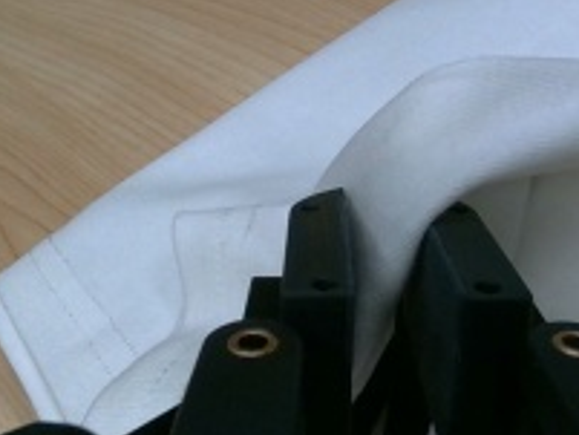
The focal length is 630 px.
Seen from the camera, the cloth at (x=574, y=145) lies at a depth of 0.092 m.
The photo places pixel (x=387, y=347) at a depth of 0.096 m.
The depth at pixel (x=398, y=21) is 0.196 m.
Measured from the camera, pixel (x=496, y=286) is 0.073 m away.
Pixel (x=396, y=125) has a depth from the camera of 0.100 m.
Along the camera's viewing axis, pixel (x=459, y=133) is 0.094 m out.
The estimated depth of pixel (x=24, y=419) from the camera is 0.178 m.
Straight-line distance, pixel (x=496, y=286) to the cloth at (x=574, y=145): 0.033 m.
